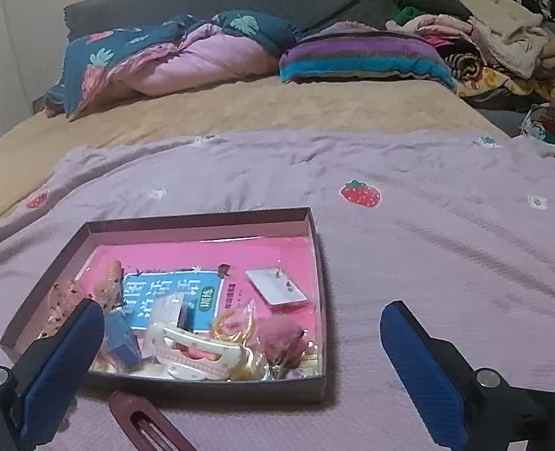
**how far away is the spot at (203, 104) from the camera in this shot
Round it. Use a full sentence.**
The distance from the camera to the spot at (203, 104) comes out to 1.04 m.

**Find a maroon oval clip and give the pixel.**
(163, 444)

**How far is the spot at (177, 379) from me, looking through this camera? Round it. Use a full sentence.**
Seen from the camera, the spot at (177, 379) lies at a depth of 0.23 m.

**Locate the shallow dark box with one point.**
(322, 301)

